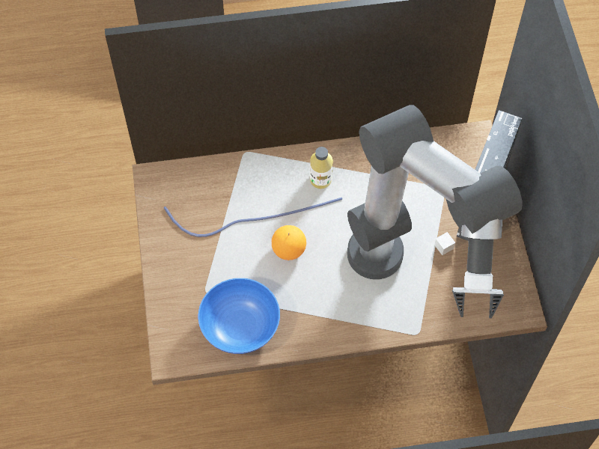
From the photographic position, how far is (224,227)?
2.716m

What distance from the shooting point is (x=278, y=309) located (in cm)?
255.6

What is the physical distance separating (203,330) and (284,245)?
274 mm

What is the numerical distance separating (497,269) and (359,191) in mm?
383

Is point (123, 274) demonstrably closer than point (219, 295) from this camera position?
No

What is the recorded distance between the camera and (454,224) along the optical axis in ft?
8.950

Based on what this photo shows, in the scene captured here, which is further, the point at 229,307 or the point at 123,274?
the point at 123,274

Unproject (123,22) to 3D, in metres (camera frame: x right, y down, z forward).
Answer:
(-0.650, -0.747, 4.177)

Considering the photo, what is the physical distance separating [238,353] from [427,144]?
67.3cm

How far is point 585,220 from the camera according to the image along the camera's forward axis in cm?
226.8

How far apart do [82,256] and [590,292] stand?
1655 millimetres

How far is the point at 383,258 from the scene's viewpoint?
2626 millimetres

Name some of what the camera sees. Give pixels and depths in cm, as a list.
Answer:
- bowl [239,316]: 260.8 cm
- cube [445,243]: 266.6 cm

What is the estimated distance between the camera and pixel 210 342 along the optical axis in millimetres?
2516

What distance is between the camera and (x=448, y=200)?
220.8 centimetres

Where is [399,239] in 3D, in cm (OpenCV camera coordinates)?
(23.5, 3.6, 266.8)

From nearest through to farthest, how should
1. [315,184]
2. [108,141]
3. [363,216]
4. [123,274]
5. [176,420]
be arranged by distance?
[363,216] < [315,184] < [176,420] < [123,274] < [108,141]

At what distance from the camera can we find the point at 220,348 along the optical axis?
8.232ft
